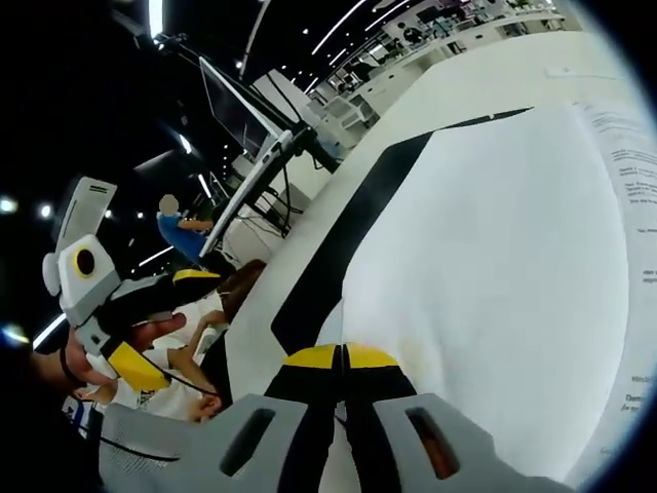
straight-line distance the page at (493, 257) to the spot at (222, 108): 55.7 cm.
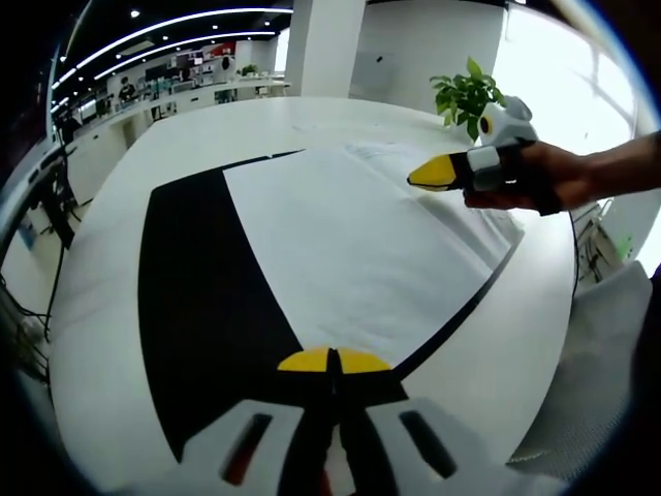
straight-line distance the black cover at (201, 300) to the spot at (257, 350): 5.7 cm.
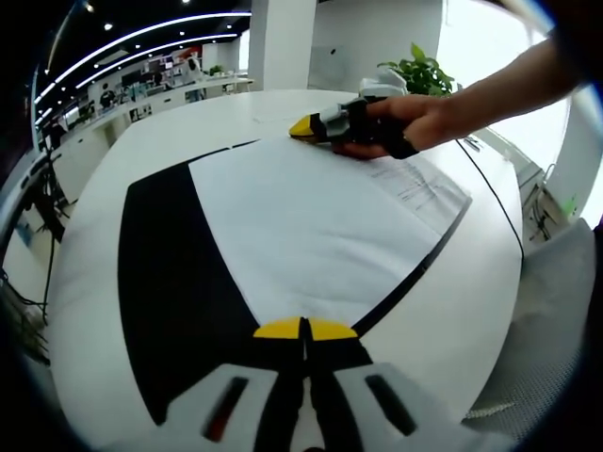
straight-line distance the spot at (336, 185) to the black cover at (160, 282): 20.8 cm.
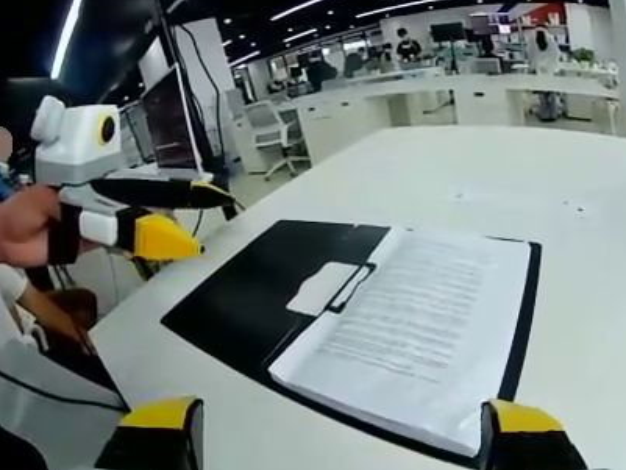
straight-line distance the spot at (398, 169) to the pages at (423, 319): 51.7 cm.
